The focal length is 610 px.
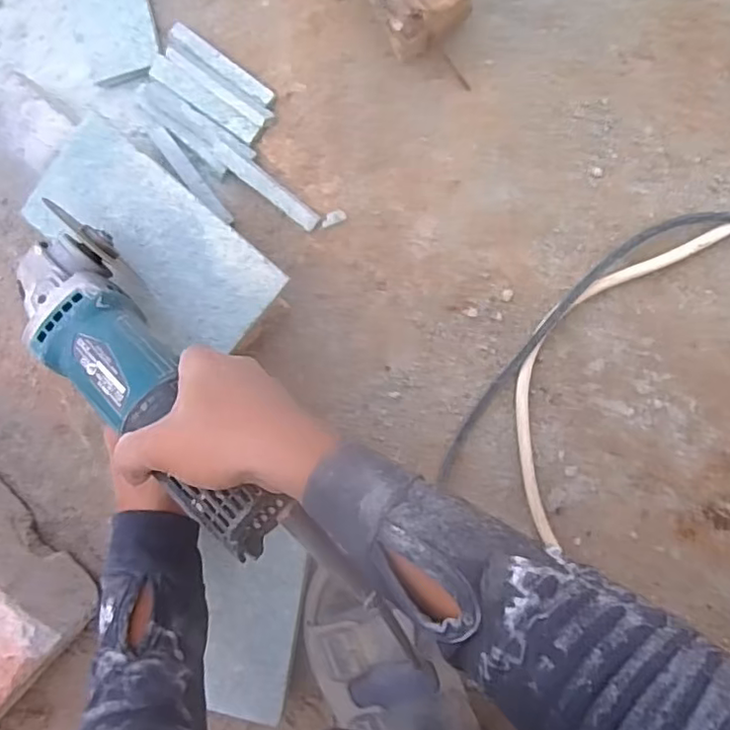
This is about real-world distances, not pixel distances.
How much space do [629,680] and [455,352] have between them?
28.5 cm

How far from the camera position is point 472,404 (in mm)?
480

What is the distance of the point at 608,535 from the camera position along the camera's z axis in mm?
480

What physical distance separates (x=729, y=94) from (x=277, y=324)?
371 millimetres

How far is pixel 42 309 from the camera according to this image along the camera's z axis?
14.10 inches

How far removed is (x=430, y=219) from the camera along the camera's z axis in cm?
47.7

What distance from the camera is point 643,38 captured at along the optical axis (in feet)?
1.530

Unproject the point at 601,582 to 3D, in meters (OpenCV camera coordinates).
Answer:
(0.093, 0.087, 0.253)

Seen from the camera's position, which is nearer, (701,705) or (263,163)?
(701,705)

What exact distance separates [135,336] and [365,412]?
0.197 metres

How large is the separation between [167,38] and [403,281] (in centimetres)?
27.3

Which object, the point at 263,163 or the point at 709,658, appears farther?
the point at 263,163

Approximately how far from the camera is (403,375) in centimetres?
48.5

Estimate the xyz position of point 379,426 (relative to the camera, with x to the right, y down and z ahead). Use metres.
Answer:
(0.010, 0.049, 0.487)

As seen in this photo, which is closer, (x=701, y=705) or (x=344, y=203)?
(x=701, y=705)

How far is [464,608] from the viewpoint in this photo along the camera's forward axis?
243 millimetres

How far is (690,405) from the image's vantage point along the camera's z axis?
474 millimetres

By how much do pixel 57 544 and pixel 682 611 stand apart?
505 mm

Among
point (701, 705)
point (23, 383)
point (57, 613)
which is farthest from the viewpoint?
point (23, 383)

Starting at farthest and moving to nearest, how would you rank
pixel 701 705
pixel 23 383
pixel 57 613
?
pixel 23 383 > pixel 57 613 > pixel 701 705

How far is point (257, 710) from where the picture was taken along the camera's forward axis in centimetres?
46.6

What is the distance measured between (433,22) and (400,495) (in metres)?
0.345

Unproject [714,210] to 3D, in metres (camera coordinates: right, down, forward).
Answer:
(0.249, -0.111, 0.466)
